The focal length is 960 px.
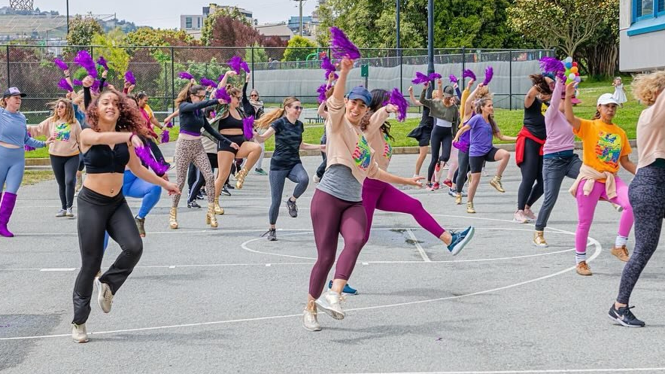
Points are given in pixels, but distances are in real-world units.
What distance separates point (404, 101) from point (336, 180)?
2388 mm

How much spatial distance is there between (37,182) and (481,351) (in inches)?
584

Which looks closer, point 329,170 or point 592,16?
point 329,170

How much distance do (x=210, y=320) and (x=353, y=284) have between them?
1.80m

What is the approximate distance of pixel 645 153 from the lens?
23.6 ft

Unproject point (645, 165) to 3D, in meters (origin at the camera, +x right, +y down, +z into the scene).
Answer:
(2.33, -0.16, 7.21)

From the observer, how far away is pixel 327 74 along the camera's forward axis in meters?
10.9

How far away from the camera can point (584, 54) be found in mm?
64082

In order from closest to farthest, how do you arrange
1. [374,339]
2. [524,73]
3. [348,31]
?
1. [374,339]
2. [524,73]
3. [348,31]

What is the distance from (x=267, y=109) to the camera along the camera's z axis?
4192cm

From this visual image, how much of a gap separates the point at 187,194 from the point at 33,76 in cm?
2475

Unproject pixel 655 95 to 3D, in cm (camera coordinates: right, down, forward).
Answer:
(245, -69, 734)

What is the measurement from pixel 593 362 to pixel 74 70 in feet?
132

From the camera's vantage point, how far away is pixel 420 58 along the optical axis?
44.7 meters

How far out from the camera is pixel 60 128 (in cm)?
1315

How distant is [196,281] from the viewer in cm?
918

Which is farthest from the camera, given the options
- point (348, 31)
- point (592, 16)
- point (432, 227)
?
point (348, 31)

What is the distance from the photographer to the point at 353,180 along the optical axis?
7.31 metres

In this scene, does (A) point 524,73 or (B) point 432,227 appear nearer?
(B) point 432,227

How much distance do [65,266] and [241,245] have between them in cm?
218

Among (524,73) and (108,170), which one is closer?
(108,170)

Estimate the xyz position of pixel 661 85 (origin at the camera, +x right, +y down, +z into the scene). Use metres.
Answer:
(2.49, -0.77, 7.32)

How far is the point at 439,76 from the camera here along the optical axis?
51.4 ft
